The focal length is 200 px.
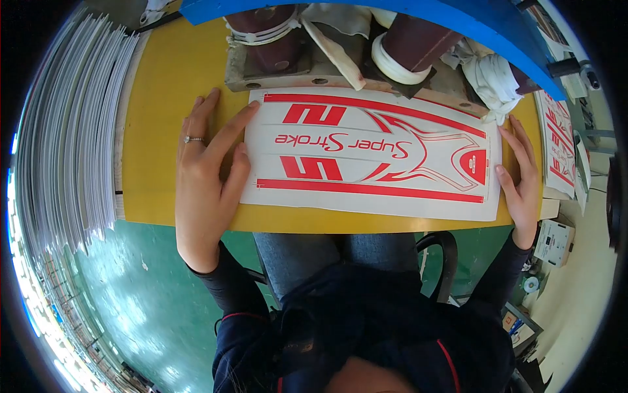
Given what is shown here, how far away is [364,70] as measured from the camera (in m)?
0.135

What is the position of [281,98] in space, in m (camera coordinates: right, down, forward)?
(-0.035, -0.103, 0.177)

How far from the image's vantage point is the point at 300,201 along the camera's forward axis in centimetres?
18.9

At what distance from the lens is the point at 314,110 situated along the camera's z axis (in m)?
0.179

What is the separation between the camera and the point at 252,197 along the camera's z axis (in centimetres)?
18.7

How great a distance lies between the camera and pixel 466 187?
189mm

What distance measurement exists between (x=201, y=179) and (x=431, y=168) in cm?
22.2

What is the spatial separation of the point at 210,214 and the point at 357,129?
0.157 m

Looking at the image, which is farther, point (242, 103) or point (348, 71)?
point (242, 103)

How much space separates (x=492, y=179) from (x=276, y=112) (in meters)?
0.276

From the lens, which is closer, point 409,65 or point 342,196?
point 409,65

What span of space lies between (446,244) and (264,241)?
1.406 ft

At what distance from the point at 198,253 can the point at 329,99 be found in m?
0.197

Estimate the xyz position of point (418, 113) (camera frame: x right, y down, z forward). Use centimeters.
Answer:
(10.8, -9.4, 17.9)

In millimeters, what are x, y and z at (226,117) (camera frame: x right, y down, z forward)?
(-96, -90, 183)

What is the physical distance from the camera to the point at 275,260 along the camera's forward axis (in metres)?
0.434

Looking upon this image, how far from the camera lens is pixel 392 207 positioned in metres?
0.192

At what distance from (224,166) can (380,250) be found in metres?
0.352

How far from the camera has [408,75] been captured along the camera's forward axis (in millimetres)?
118

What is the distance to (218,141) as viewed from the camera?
15.3 centimetres
